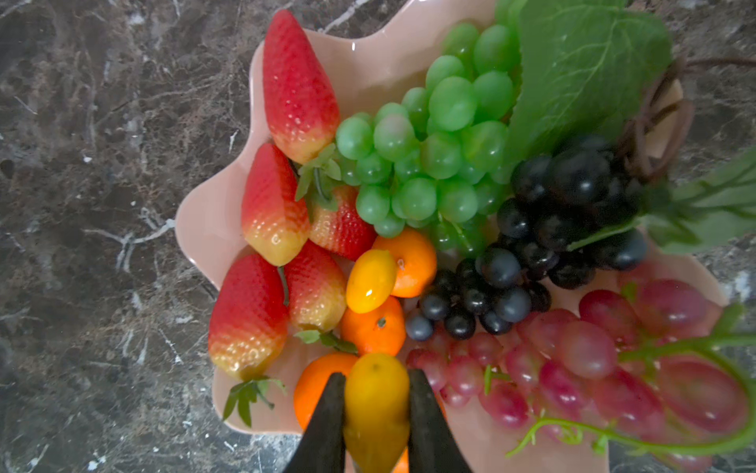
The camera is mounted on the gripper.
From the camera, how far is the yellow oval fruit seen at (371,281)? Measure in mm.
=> 143
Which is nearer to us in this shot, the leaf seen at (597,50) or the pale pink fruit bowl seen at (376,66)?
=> leaf
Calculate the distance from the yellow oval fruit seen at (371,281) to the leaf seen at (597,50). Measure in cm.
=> 13
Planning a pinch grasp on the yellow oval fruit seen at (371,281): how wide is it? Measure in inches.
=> 1
